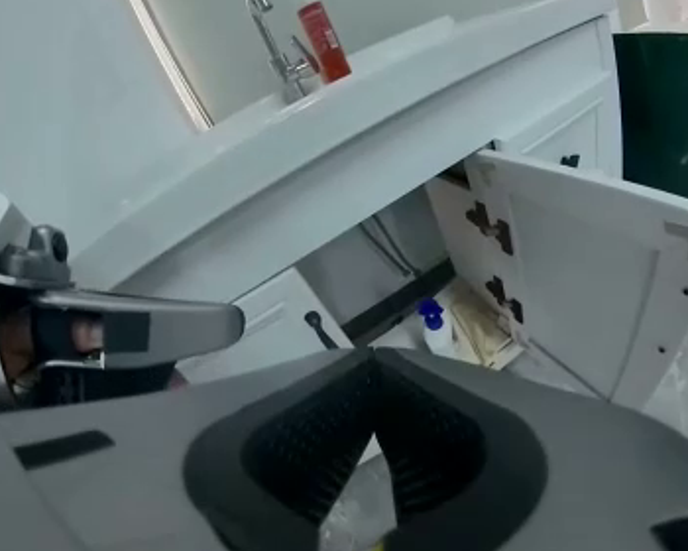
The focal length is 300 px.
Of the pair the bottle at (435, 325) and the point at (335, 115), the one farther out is the bottle at (435, 325).
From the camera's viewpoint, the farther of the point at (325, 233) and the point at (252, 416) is the point at (325, 233).
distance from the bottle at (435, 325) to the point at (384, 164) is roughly 13.2 inches
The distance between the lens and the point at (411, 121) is 11.0 inches.
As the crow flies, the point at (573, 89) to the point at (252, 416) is 21.1 inches.
